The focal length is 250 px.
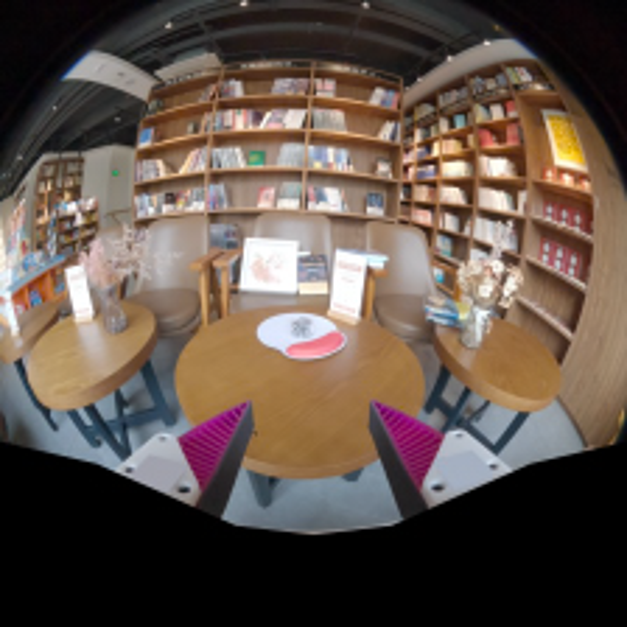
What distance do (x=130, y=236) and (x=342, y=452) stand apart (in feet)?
2.432

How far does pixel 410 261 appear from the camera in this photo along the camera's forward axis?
1.402m

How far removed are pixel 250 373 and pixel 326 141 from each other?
7.649 ft

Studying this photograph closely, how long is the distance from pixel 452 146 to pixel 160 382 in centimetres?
389.8

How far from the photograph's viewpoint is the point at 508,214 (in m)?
1.633

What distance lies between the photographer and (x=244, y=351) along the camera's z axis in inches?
23.57

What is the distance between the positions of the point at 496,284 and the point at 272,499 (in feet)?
3.279

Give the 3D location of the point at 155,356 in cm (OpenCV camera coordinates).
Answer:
(-105.0, 29.4, 135.8)

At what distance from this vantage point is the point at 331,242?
135.4 cm

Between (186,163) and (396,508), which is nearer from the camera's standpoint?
(396,508)

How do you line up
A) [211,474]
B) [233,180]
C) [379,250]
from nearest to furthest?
[211,474] → [379,250] → [233,180]

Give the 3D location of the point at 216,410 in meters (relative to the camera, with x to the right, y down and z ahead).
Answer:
(-0.182, 0.184, 0.411)

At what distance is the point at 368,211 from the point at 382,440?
7.889 ft

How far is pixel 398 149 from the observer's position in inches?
72.69

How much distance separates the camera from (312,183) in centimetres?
218.8

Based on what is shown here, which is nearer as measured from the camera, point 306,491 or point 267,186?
point 306,491

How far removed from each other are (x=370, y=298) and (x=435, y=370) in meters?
0.775

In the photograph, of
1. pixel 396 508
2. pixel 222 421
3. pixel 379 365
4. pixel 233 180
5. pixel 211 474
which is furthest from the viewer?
pixel 233 180

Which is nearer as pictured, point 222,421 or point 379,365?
point 222,421

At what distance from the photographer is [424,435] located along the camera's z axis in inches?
4.10

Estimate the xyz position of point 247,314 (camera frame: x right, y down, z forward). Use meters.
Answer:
(-0.216, 0.008, 0.785)

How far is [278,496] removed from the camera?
68.3cm

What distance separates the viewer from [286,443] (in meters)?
0.365
